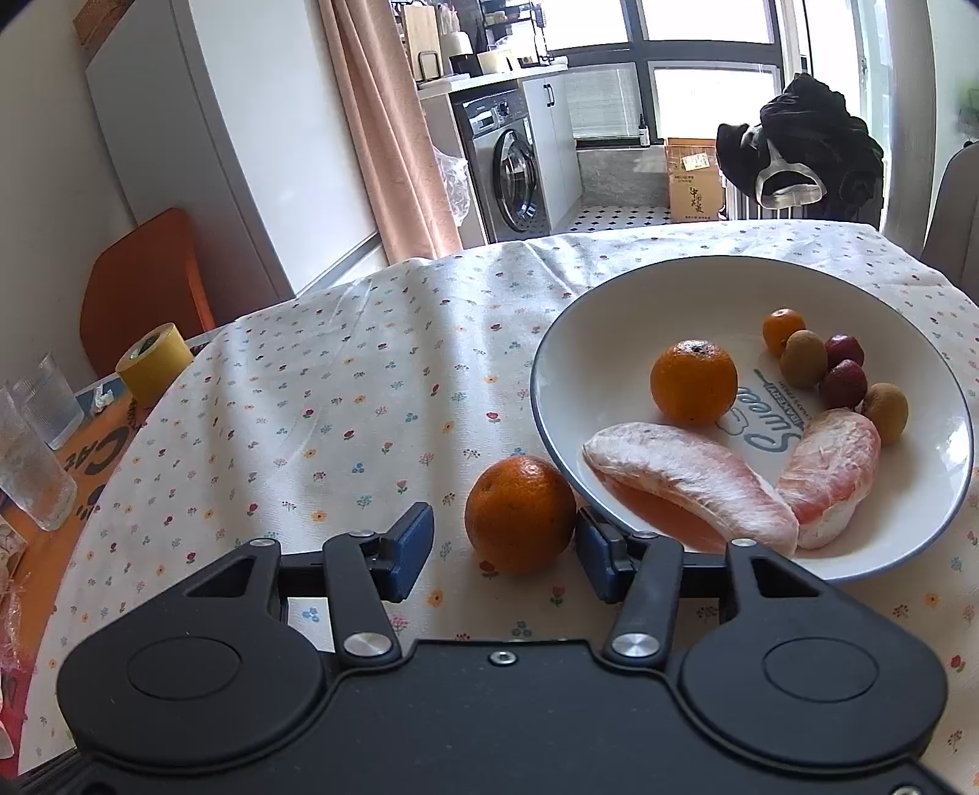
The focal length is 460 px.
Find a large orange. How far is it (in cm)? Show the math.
Location: (521, 503)
Endpoints: (480, 554), (560, 474)
Size in the image = sqrt((560 - 480)^2 + (554 - 474)^2) = 113 px
Physical size ≈ 4.0 cm
Depth = focal length * physical size / size in the image = 460 * 4.0 / 113 = 16.3 cm
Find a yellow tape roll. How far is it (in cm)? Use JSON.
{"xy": [151, 366], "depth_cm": 33.3}
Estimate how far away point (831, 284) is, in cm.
20.5
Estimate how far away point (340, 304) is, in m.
0.391
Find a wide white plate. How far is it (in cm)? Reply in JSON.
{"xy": [589, 379], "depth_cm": 20.9}
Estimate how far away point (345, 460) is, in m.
0.234
